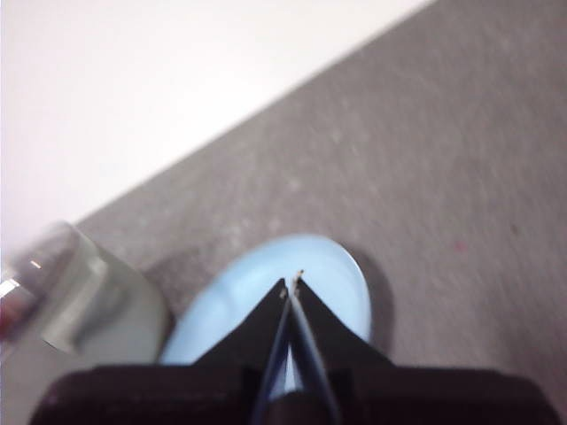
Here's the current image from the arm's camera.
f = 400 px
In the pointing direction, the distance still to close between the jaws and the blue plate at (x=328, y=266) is 7 inches.
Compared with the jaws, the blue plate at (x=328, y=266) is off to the right.
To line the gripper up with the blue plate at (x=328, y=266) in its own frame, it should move 1 inch right and 4 inches down.
